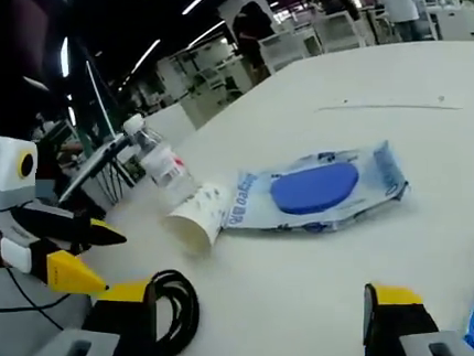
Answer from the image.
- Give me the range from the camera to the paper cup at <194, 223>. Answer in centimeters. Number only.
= 24.1
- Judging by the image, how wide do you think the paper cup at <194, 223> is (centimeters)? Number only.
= 5.1
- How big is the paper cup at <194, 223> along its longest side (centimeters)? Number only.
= 9.0
